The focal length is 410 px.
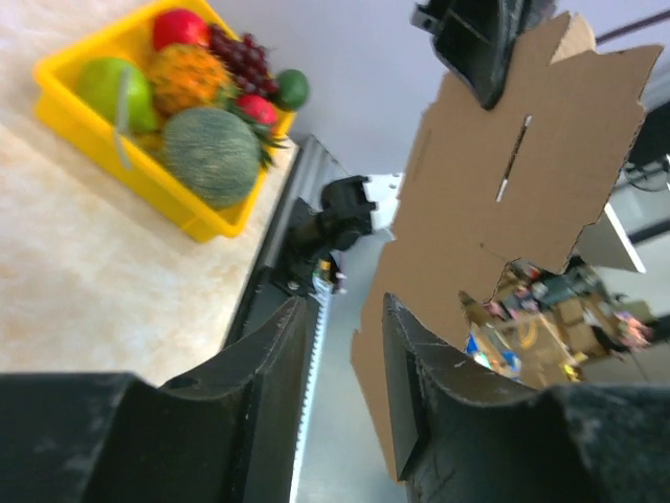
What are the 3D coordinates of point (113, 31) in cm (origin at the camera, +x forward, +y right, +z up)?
(45.9, -25.7, 25.0)

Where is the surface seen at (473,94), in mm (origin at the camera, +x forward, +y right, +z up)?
(224, 73, 86)

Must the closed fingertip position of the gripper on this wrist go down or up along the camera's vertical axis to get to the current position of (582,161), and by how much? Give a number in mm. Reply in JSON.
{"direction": "up", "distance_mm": 50}

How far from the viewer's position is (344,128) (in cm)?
85.1

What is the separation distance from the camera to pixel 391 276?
11.87 inches

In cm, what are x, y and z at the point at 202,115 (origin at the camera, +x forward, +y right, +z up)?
(44.3, -15.0, 14.8)

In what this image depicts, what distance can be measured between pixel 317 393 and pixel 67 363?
0.306m

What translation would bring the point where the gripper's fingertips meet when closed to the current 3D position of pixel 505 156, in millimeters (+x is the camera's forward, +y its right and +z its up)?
(39, 75, 63)

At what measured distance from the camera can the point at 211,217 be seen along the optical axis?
0.456 m

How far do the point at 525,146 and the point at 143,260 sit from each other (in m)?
0.397

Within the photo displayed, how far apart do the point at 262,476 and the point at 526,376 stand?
3190mm

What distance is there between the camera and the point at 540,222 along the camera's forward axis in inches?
6.05

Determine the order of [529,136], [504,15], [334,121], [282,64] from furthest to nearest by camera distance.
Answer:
[334,121] > [282,64] > [504,15] > [529,136]

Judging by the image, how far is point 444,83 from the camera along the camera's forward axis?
0.291 metres

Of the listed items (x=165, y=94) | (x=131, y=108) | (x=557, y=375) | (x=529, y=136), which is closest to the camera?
(x=529, y=136)

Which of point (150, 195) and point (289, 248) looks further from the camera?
point (289, 248)

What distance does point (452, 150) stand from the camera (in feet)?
0.820

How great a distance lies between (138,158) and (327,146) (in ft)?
1.709

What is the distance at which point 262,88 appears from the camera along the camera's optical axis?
24.40 inches

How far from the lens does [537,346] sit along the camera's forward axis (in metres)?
2.942

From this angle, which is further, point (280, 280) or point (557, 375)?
point (557, 375)

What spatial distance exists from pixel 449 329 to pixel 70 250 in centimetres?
36.0

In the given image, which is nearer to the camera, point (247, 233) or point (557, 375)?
point (247, 233)

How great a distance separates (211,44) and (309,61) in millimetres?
227

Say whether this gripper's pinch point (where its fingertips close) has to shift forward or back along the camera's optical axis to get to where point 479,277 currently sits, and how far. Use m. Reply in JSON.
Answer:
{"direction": "forward", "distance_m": 0.037}

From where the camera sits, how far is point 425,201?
27.3cm

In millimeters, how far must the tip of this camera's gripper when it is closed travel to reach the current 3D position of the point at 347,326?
531
